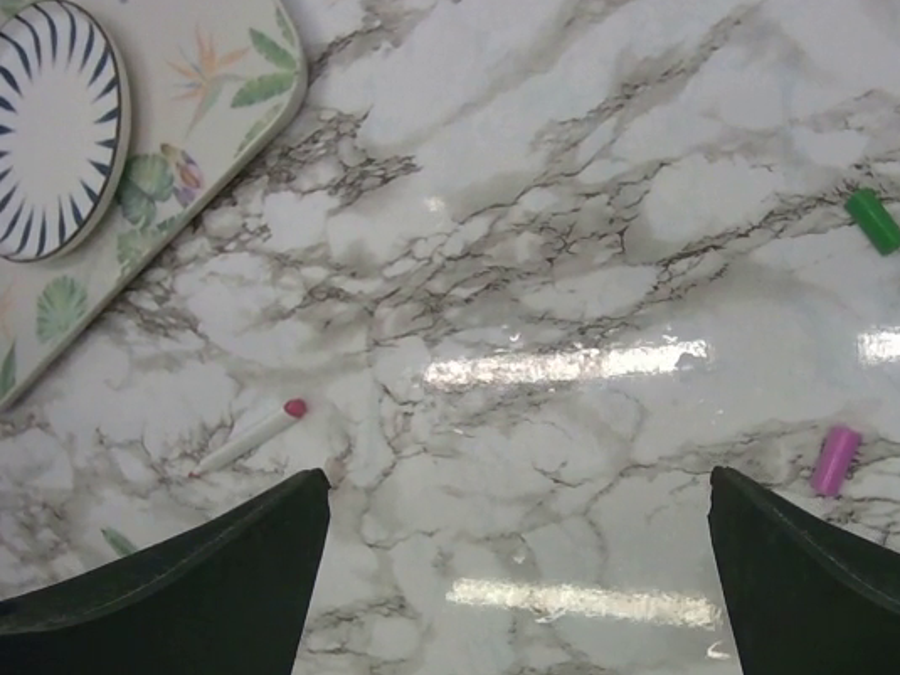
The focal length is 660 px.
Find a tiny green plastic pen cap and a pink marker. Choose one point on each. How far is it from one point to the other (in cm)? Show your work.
Tiny green plastic pen cap: pixel (865, 209), depth ≈ 29.5 cm
Pink marker: pixel (843, 441), depth ≈ 29.5 cm
Difference in the image plane ≈ 10.5 cm
Depth difference = 29.5 - 29.5 = 0.0 cm
Distance = √(difference in the image plane² + depth difference²) = √(10.5² + 0.0²) = 10.5 cm
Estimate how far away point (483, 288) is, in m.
0.379
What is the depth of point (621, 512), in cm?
34.3
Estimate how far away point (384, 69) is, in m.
0.410
